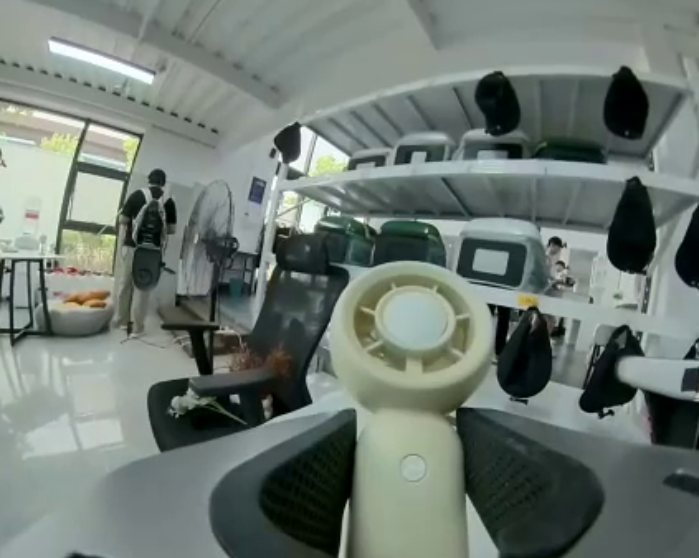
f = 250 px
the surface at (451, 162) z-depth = 77.7cm
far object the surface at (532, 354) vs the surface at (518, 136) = The surface at (518, 136)
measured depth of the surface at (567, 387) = 85.4cm
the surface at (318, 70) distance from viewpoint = 213.0cm
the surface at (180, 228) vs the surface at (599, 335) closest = The surface at (599, 335)
